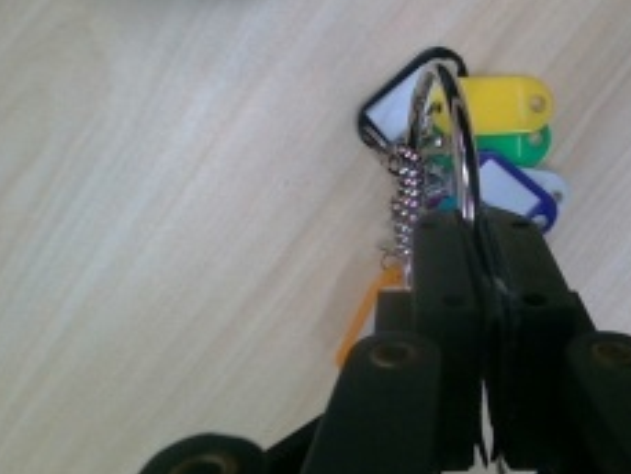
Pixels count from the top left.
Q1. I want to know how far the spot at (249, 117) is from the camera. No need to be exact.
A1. 0.23 meters

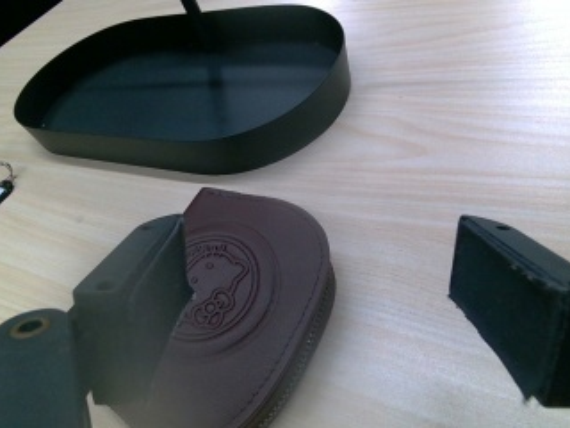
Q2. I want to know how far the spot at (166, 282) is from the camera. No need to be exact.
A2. 0.08 meters

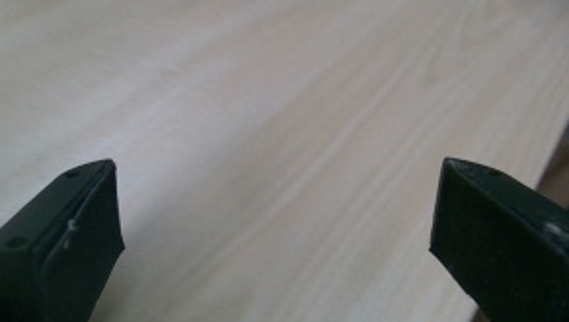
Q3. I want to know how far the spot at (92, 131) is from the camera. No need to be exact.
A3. 0.13 meters

